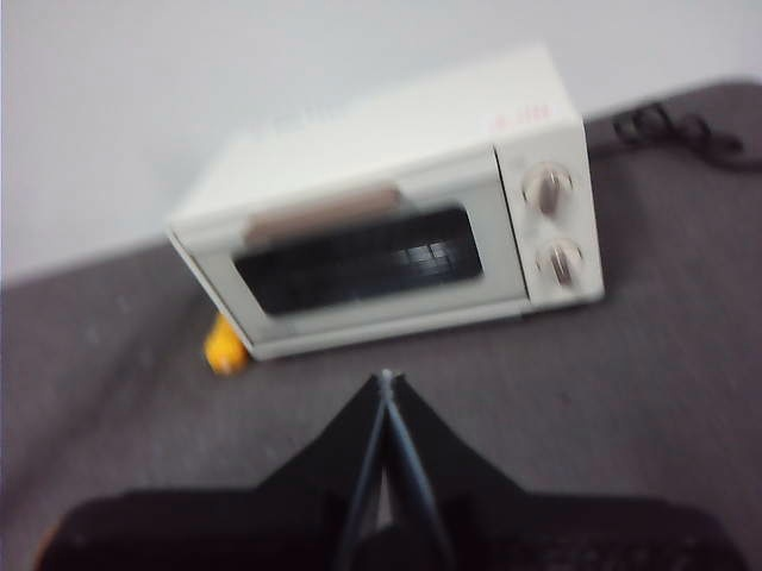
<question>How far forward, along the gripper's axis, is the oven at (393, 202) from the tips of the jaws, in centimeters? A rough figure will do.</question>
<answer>29 cm.</answer>
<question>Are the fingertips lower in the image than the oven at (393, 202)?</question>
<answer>Yes.</answer>
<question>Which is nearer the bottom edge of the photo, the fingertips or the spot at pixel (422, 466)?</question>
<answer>The spot at pixel (422, 466).</answer>
